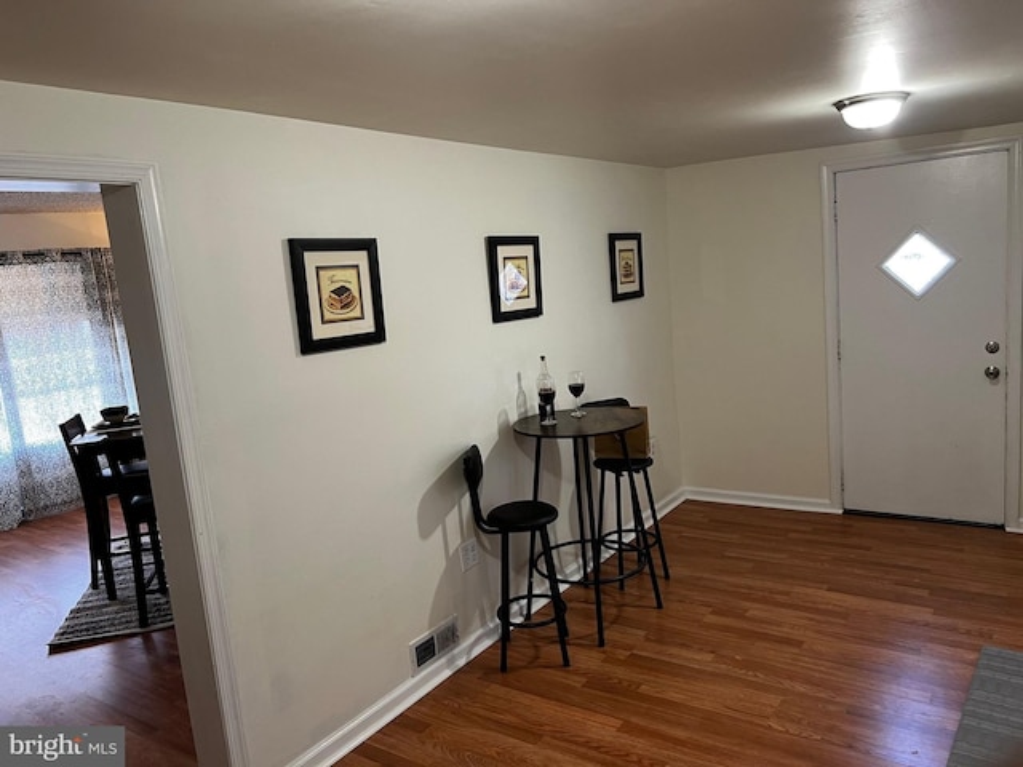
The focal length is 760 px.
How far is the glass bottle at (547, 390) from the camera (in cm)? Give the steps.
Edge pixels: (544, 355), (548, 425)
Actual size ≈ 32.6 cm
Size in the image = √((548 − 544)² + (425 − 355)²) = 70 px
Distance from the camera = focal length × actual size / size in the image = 760 × 32.6 / 70 = 353.9 cm
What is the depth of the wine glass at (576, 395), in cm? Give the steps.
Edge pixels: (576, 371), (576, 417)
Actual size ≈ 22.5 cm
Size in the image = 417 − 371 = 46 px
Distance from the camera = focal length × actual size / size in the image = 760 × 22.5 / 46 = 371.7 cm
